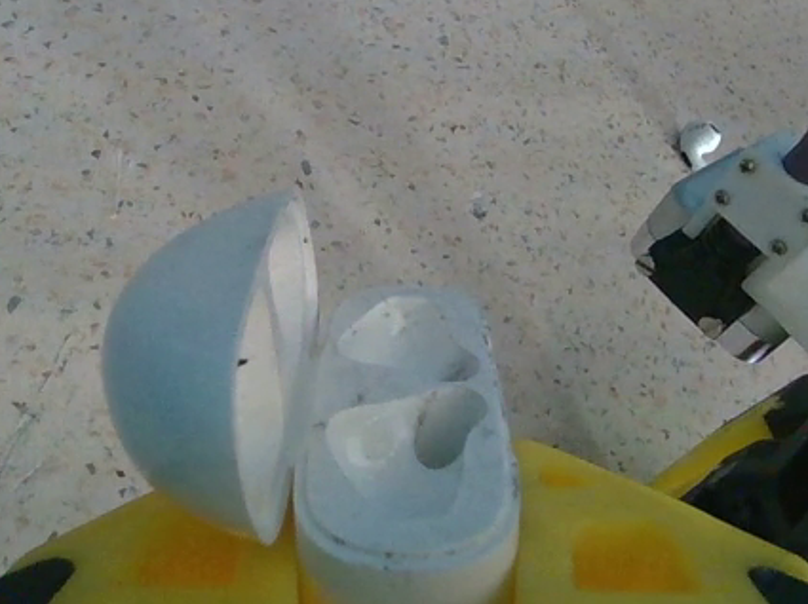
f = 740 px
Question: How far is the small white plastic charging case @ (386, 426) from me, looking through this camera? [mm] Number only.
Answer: 70

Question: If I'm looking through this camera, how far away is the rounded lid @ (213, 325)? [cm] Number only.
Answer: 6

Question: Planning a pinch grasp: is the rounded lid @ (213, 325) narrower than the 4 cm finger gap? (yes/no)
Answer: yes

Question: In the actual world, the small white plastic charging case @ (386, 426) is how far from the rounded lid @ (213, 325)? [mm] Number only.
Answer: 20

